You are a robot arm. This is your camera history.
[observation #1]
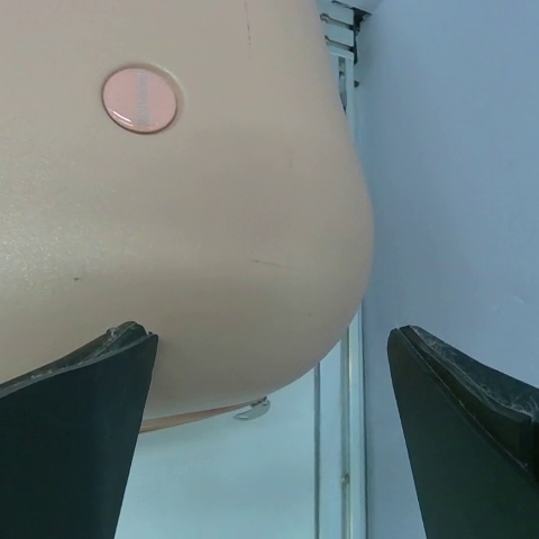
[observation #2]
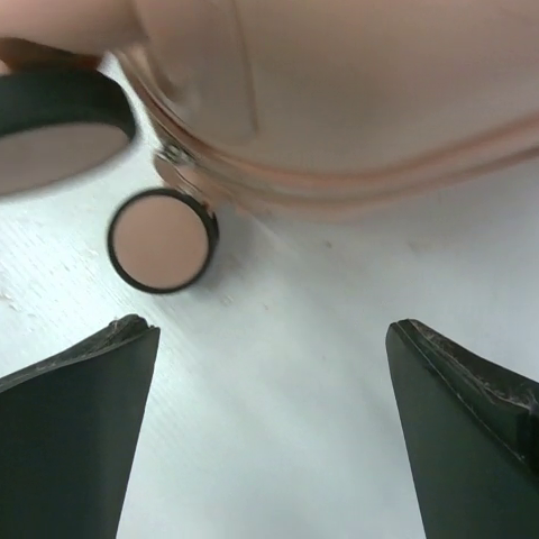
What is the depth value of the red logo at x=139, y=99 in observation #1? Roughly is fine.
The red logo at x=139, y=99 in observation #1 sits about 7 in away.
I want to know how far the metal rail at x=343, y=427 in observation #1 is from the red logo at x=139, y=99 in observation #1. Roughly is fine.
Somewhere around 14 in.
